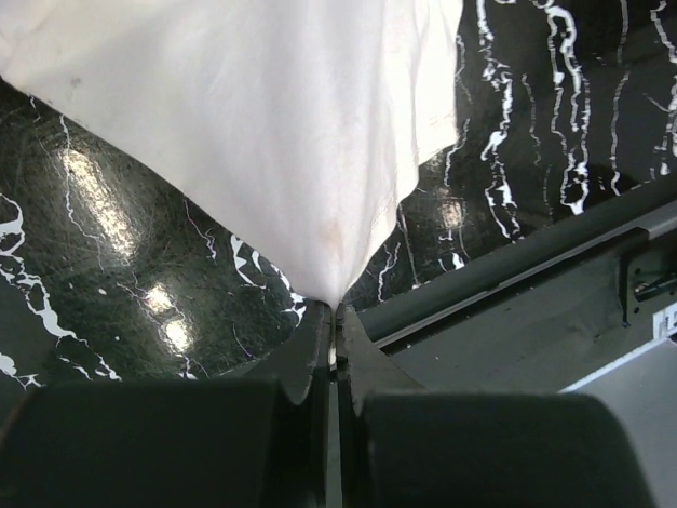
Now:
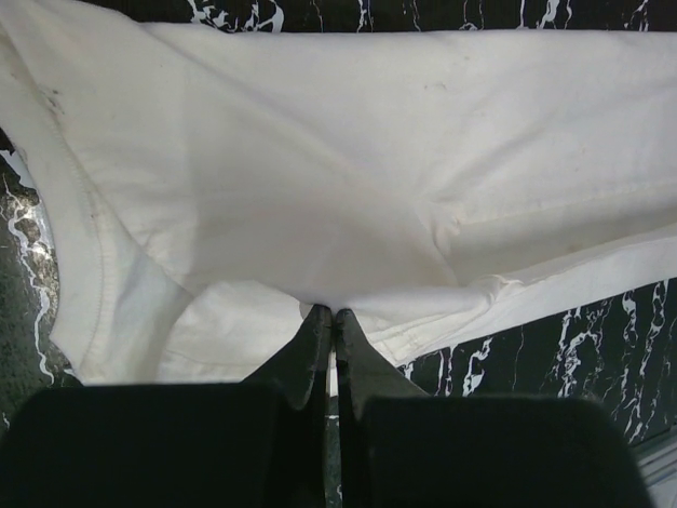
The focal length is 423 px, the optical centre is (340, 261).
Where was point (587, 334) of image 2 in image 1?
out of view
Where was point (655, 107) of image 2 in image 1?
out of view
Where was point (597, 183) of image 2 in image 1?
out of view
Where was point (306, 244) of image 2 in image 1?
out of view
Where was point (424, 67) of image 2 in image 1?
out of view
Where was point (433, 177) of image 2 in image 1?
out of view
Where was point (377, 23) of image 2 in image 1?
out of view
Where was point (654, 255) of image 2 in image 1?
out of view
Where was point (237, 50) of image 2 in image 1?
out of view
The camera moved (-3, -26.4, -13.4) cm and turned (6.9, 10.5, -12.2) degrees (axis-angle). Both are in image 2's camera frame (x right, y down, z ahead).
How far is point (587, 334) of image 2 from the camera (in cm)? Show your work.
In image 1: out of view, so can't triangulate
Depth ≈ 45.4 cm
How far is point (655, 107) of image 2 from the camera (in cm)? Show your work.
In image 1: out of view, so can't triangulate
Depth ≈ 38.5 cm
